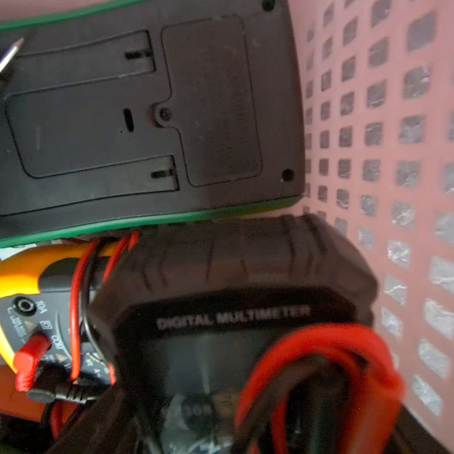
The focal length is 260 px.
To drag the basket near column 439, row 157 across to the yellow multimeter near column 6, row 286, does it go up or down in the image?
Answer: down
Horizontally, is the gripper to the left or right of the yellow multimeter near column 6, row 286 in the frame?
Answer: right
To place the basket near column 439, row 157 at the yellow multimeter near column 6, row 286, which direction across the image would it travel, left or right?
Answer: left
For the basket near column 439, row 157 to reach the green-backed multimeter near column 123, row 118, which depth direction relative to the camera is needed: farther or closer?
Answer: farther
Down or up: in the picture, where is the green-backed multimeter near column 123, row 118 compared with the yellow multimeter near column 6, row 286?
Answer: up
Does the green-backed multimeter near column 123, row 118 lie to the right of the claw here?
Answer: No
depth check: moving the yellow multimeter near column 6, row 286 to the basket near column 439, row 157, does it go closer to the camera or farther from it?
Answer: closer
